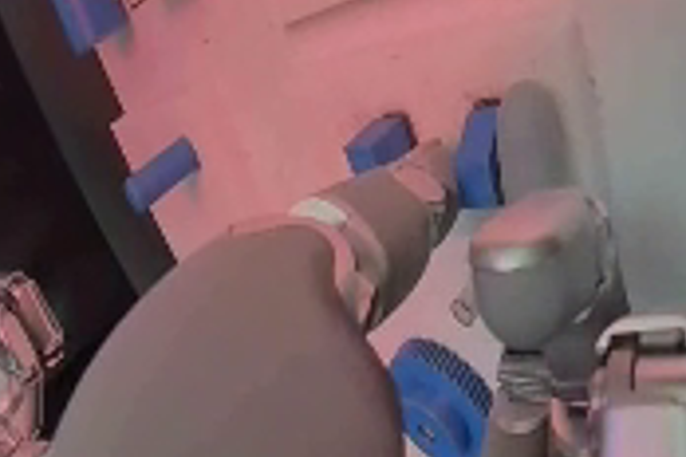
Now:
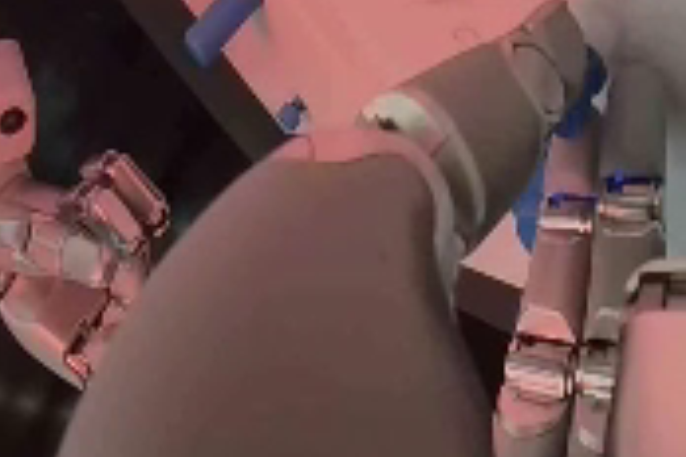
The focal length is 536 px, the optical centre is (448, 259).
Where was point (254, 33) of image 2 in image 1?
[184, 195]
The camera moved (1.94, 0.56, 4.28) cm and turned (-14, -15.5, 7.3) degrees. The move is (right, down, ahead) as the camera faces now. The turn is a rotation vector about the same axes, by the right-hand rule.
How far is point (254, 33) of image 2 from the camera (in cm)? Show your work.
In image 1: (184, 195)
Lens distortion: too large to triangulate
Depth ≈ 27.6 cm
